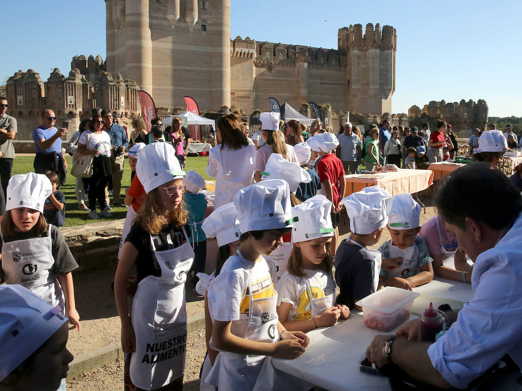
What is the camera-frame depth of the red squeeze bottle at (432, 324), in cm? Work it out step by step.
Opposite edges: (431, 302), (431, 342)
True span across the line of sight ≈ 17.4 cm
Span in pixels = 342 − 302 = 40 px
Focal length ≈ 450 px
Distance from the camera = focal length × true span ÷ span in pixels = 450 × 17.4 ÷ 40 = 195.7 cm
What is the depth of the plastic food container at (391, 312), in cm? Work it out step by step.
Opposite edges: (364, 323), (418, 293)
True span across the line of sight ≈ 32.1 cm
Span in pixels = √((418 − 364)² + (323 − 293)²) = 62 px
Distance from the camera = focal length × true span ÷ span in pixels = 450 × 32.1 ÷ 62 = 233.0 cm
